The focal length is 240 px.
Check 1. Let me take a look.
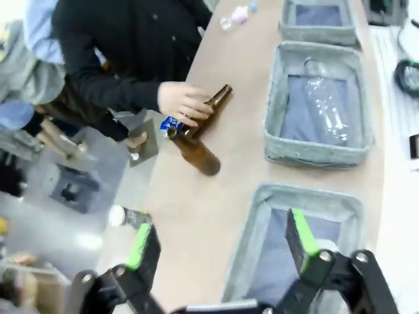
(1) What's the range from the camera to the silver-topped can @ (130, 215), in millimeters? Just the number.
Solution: 532
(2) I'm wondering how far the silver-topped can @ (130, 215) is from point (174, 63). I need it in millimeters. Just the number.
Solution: 536
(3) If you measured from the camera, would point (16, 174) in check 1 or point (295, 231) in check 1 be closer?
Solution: point (295, 231) in check 1
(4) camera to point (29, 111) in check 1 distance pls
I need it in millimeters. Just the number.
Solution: 1664
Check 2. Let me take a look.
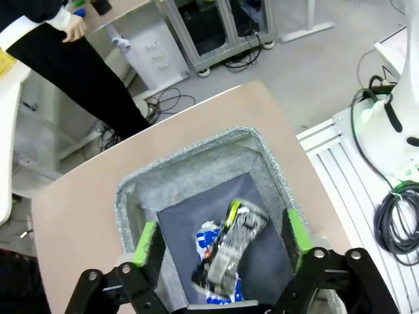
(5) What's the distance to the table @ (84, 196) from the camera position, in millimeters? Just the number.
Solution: 426
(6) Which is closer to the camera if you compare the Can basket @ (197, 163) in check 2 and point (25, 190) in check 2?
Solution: Can basket @ (197, 163) in check 2
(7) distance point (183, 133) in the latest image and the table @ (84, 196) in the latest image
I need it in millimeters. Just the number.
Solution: 235
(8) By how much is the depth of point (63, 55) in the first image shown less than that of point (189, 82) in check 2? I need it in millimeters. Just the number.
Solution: 966
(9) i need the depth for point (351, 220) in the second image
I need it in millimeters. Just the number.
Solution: 416
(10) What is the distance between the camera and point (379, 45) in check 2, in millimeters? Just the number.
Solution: 448
